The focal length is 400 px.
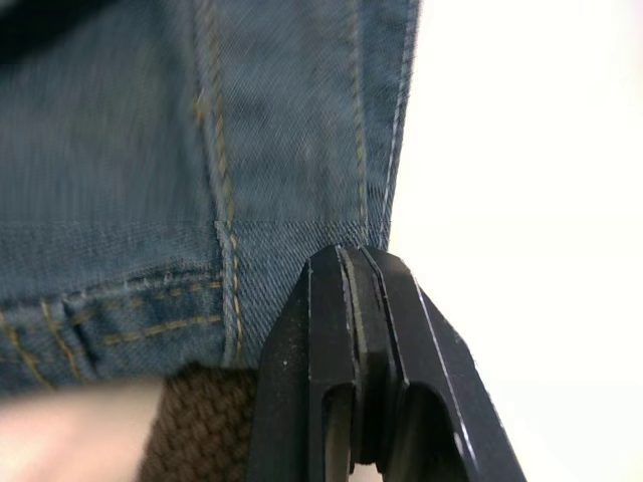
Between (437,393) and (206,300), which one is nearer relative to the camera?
(437,393)

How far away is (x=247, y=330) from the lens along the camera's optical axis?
86 millimetres

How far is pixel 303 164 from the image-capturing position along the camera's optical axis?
10.0cm

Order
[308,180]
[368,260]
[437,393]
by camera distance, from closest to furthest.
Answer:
[437,393] → [368,260] → [308,180]

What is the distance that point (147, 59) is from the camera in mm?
99

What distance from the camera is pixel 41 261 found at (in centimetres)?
8.2

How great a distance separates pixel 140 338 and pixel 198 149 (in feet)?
0.15

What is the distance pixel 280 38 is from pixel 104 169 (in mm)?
56

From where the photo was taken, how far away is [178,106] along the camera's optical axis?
96mm

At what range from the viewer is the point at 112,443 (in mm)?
84

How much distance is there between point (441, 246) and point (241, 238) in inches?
2.22

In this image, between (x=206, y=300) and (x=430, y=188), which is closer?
(x=206, y=300)

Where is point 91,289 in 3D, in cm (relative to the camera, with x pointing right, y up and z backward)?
(-4.7, -1.0, -8.1)

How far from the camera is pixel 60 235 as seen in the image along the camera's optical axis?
0.279 feet

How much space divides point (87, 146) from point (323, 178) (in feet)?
0.19

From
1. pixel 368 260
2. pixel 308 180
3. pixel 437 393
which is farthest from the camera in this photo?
pixel 308 180

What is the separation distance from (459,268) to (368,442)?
6.4 cm

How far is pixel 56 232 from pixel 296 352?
0.06 m

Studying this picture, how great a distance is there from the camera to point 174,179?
0.09m

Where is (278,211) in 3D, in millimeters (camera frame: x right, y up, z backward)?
(-10, 7, -96)

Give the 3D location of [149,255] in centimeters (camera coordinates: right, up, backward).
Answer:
(-3.7, -0.3, -8.6)

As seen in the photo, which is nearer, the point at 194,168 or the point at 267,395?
the point at 267,395

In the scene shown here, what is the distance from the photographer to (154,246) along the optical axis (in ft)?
0.29
